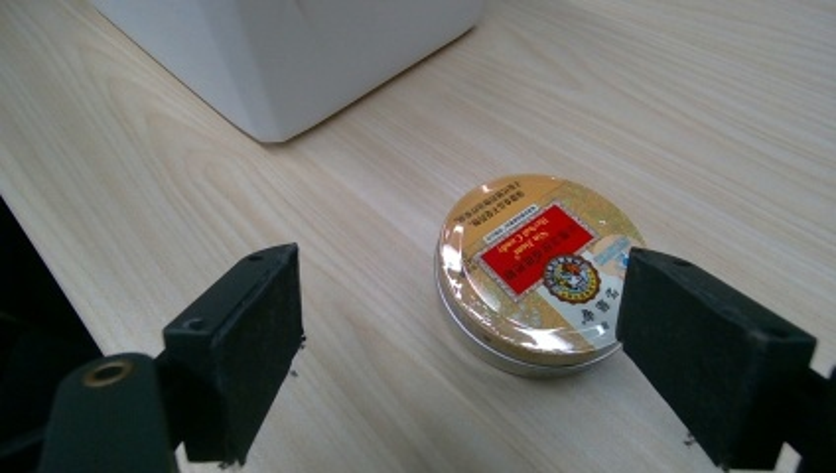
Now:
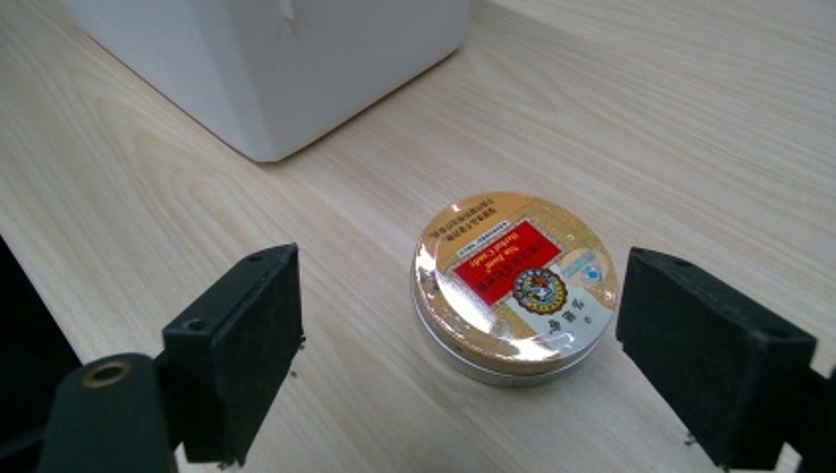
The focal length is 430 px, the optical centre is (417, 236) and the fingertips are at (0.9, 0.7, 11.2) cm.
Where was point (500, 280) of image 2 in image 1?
[530, 267]
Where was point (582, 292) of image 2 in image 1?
[616, 281]
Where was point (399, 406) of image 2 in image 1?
[423, 397]
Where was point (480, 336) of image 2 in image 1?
[509, 325]
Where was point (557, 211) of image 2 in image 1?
[588, 195]
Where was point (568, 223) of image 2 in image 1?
[600, 208]
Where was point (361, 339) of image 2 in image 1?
[383, 327]
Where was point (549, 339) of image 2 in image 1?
[582, 330]
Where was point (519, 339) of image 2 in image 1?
[550, 330]
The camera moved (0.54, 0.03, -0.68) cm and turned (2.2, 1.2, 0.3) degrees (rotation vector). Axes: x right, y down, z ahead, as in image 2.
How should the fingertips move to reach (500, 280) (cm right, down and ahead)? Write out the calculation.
Same point in image 1: (530, 267)
Lens distortion: small
With the camera's turn undone = (530, 267) rotated by (-2.2, -1.2, -0.3) degrees = (521, 283)
Shift in x = 521 - 500 = 21 px
Pixels from centre = 521 - 417 = 104 px
Depth = (focal length × move right - pixels from centre × move ahead) / shift = (430 × 0.54 - 104 × (-0.68)) / 21 = (232.2 - (-70.72)) / 21 = 302.92 / 21 = 14.4 cm
Right of the camera = (x - centre x) × depth / focal length = (500 - 417) × 14.4 / 430 = 2.8 cm
Down from the camera = (y - centre y) × depth / focal length = (280 - 236) × 14.4 / 430 = 1.5 cm
From the fingertips = (right, down, depth) - fingertips = (2.8, 1.5, 14.4) - (0.9, 0.7, 11.2) = (1.9, 0.8, 3.2) cm
Between the fingers? no
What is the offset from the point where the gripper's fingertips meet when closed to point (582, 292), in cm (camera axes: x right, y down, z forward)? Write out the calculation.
Same point in image 1: (616, 281)
Lens distortion: small
With the camera's turn undone = (616, 281) rotated by (-2.2, -1.2, -0.3) degrees = (606, 296)
Shift in x = 606 - 582 = 24 px
Pixels from centre = 606 - 417 = 189 px
Depth = (focal length × move right - pixels from centre × move ahead) / shift = (430 × 0.54 - 189 × (-0.68)) / 24 = (232.2 - (-128.52)) / 24 = 360.72 / 24 = 15.0 cm
Right of the camera = (x - centre x) × depth / focal length = (582 - 417) × 15.0 / 430 = 5.8 cm
Down from the camera = (y - centre y) × depth / focal length = (292 - 236) × 15.0 / 430 = 2.0 cm
From the fingertips = (right, down, depth) - fingertips = (5.8, 2.0, 15.0) - (0.9, 0.7, 11.2) = (4.9, 1.3, 3.8) cm
Between the fingers? no
